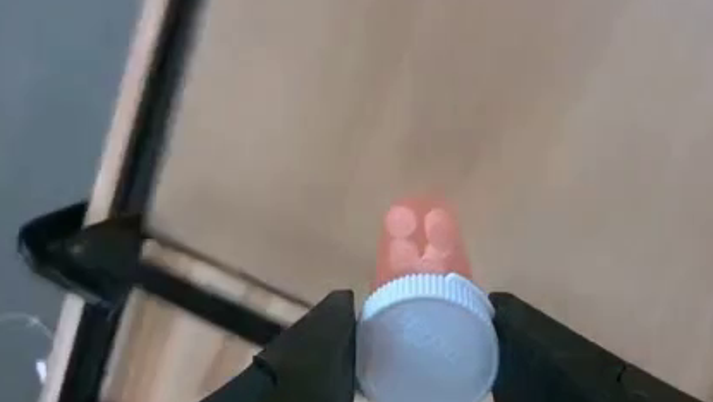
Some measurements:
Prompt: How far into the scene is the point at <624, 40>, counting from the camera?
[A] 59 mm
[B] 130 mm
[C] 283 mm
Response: C

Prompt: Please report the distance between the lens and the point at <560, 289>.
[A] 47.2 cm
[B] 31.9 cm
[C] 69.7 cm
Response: B

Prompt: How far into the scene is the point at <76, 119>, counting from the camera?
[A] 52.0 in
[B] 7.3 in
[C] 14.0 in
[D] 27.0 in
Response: A

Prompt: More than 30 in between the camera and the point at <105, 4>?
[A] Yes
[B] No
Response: A

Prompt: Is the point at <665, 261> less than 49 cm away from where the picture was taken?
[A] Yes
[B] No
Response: A

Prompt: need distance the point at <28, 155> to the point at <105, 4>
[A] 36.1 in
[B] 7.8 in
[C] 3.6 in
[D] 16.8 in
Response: D

